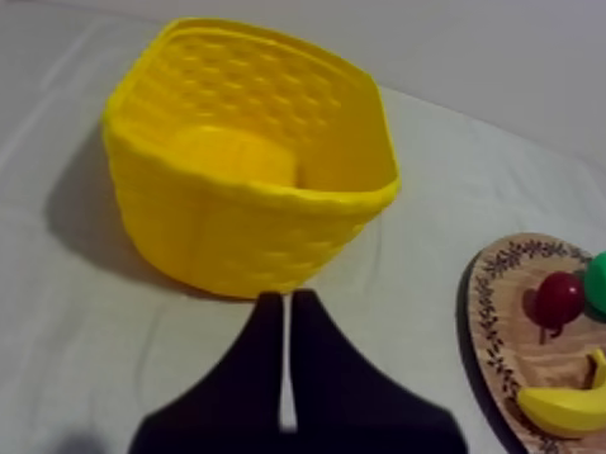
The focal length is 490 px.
<question>Measure the width of the yellow basket seen at (249, 146) from the image. (Unit: millimeters) A rough figure will do. Answer in JSON.</question>
<answer>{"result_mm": 177}</answer>
<question>Okay, the yellow basket seen at (249, 146) versus the small red fruit seen at (559, 301): which one's closer to the camera? Answer in JSON.</question>
<answer>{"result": "small red fruit"}</answer>
<question>Which is closer to where the photo was taken from, the banana seen at (568, 411) or the round wooden board seen at (512, 265)? Answer in JSON.</question>
<answer>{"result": "banana"}</answer>
<question>From the yellow basket seen at (249, 146), how far is the banana seen at (568, 411) in millimeters? A rough figure will do. Answer in JSON.</question>
<answer>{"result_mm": 380}</answer>
